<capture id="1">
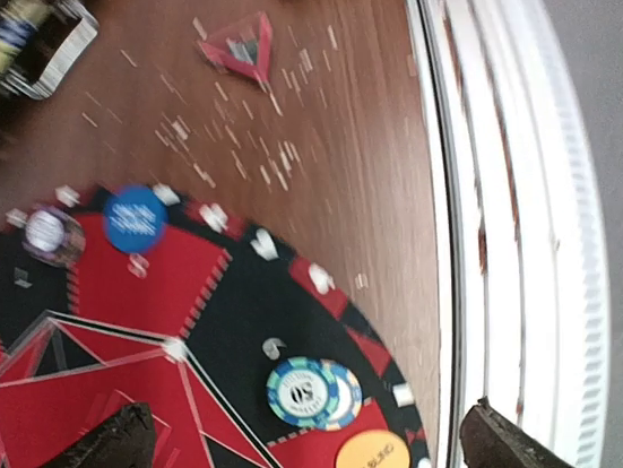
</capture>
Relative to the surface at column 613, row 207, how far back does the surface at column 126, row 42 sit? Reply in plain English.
About 48 mm further away.
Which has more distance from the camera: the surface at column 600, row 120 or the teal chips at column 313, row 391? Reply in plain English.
It's the surface at column 600, row 120.
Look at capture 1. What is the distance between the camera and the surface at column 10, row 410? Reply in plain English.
Estimated at 227 mm.
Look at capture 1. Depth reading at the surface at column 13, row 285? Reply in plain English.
The depth is 249 mm.
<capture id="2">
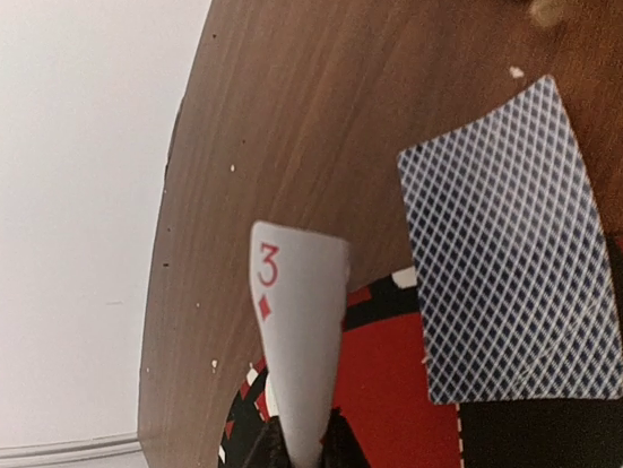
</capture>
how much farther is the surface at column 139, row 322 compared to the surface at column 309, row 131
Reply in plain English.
263 mm more distance.
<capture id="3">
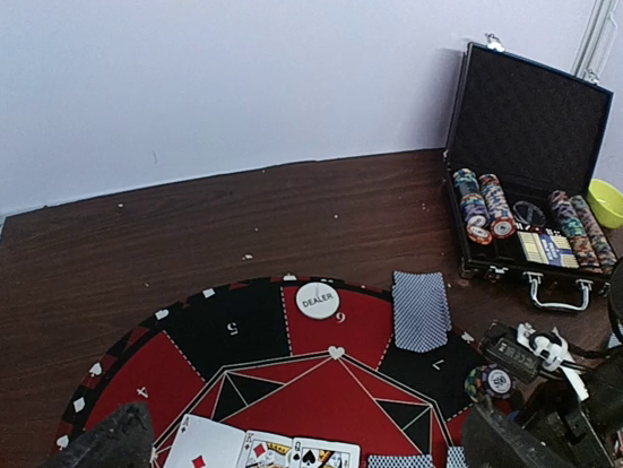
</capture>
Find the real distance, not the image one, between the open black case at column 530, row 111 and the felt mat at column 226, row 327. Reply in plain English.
Estimated: 566 mm.
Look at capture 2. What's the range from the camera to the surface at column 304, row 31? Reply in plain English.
About 182 mm.
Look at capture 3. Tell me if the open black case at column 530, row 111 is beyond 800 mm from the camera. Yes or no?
No.
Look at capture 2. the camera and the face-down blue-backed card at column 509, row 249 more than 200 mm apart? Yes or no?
No.
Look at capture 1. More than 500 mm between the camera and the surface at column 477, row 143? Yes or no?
No.
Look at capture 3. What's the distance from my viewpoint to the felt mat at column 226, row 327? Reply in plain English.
382 mm.
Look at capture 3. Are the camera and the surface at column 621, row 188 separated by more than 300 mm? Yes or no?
Yes.
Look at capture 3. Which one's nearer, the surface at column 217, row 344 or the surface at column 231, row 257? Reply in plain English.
Looks like the surface at column 217, row 344.
